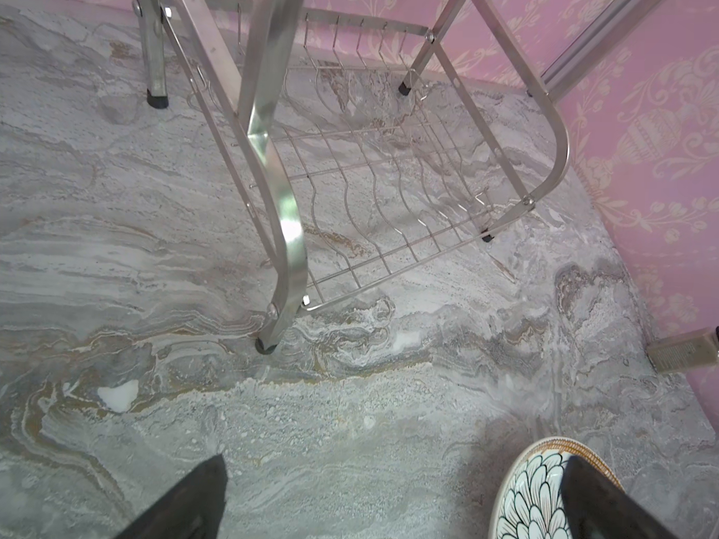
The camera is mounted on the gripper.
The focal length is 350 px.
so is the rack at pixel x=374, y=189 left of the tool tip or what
Yes

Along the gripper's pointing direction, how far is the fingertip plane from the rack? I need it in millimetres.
338

